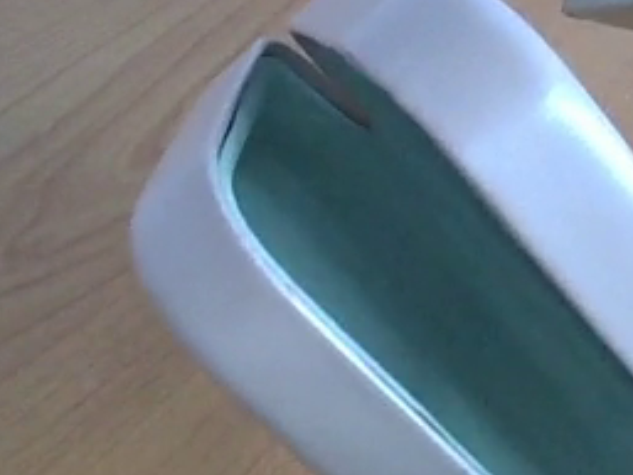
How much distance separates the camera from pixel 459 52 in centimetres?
8.8

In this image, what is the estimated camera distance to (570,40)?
48.8cm

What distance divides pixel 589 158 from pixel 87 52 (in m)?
0.277

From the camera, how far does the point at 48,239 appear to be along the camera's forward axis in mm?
287

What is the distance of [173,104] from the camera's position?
13.45 inches

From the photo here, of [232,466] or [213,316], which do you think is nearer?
[213,316]

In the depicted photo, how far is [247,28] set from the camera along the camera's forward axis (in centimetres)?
38.3

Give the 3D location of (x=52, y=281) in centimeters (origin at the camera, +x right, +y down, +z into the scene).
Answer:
(-7.3, 1.3, 27.9)

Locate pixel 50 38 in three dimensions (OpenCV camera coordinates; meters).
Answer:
(-0.088, -0.066, 0.336)

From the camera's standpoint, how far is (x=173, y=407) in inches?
10.65

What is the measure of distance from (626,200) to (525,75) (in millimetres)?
16

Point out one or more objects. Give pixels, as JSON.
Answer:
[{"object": "pink case", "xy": [454, 311]}]

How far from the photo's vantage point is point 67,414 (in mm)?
256

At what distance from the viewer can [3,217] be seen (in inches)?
11.25

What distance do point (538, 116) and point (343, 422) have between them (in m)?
0.033
